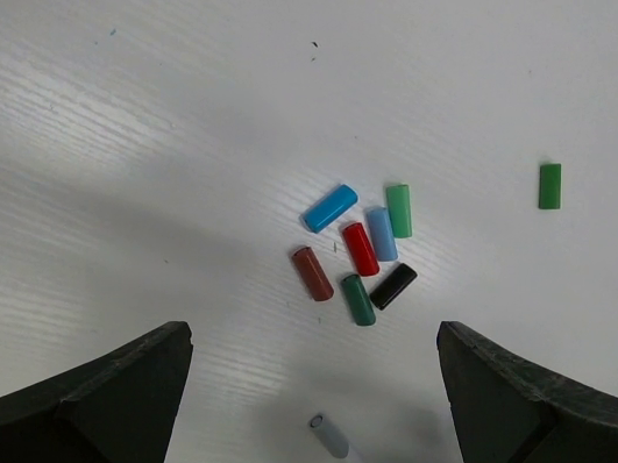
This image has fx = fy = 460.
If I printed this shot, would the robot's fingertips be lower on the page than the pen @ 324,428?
No.
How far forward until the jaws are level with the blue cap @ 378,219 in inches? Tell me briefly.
4.3 inches forward.
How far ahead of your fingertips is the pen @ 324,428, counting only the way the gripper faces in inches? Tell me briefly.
0.9 inches more.
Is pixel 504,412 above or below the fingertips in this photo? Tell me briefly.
In the photo, pixel 504,412 is below the fingertips.
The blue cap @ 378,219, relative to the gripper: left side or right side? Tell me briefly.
My answer: right.
